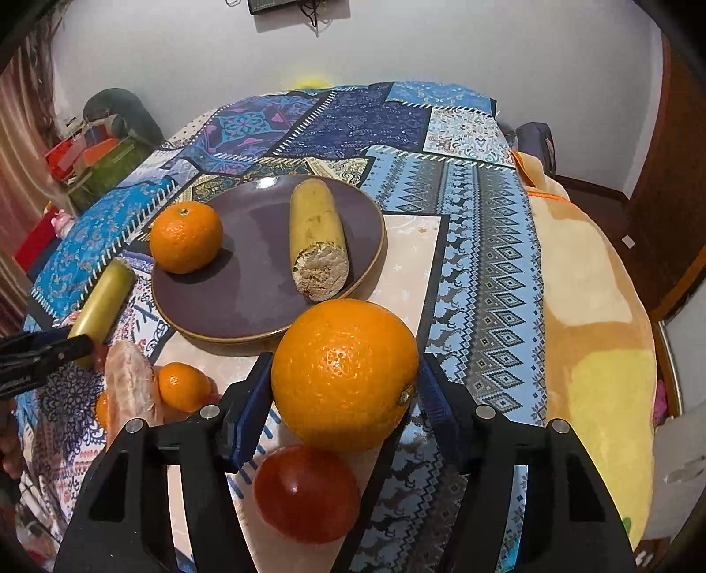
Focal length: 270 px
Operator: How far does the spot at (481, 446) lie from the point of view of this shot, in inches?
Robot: 2.4 in.
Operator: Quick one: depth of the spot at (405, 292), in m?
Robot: 0.176 m.
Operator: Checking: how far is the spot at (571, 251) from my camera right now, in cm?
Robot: 17.4 cm.
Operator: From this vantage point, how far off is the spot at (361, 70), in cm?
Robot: 89.6 cm.
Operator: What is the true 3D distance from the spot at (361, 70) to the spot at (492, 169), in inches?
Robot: 40.9 in.
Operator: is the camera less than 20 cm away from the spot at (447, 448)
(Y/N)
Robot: Y.
